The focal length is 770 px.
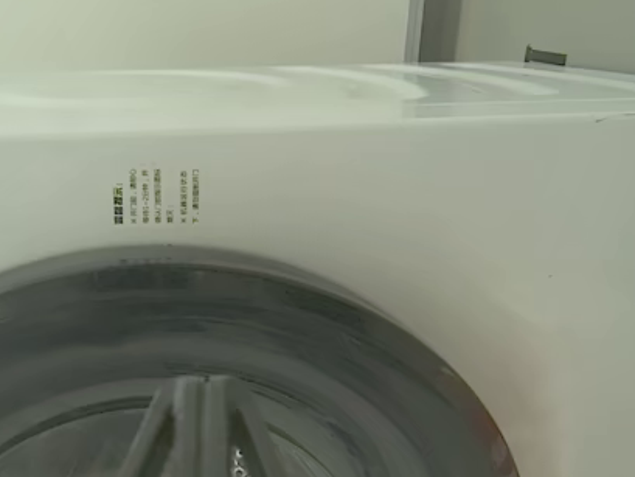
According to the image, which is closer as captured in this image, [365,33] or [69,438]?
[69,438]

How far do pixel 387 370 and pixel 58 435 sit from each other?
0.20 metres

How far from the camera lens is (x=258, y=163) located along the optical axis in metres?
0.42

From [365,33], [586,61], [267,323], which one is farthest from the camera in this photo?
[365,33]

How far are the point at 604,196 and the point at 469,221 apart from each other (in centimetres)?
8.4

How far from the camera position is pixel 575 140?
0.47 metres

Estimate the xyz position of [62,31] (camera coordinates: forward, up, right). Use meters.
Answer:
(1.144, 0.298, -0.371)

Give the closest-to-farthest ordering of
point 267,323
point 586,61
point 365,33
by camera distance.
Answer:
point 267,323 < point 586,61 < point 365,33

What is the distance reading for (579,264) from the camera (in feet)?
1.60

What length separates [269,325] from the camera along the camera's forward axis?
0.42 metres

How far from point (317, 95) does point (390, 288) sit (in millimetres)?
149

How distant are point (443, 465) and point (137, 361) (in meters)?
0.20

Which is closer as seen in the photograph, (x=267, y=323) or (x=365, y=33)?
(x=267, y=323)

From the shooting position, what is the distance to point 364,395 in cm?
45.2

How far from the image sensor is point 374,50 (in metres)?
1.24

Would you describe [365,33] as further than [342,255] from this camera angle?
Yes

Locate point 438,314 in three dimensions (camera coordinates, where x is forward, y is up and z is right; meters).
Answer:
(0.469, -0.046, 0.073)

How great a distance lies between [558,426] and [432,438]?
0.10 meters

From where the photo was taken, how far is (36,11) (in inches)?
44.50

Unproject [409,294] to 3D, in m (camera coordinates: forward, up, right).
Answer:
(0.461, -0.033, 0.054)

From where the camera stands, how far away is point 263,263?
0.42m

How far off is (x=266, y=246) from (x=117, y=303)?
0.294ft

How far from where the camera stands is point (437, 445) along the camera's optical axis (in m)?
0.46
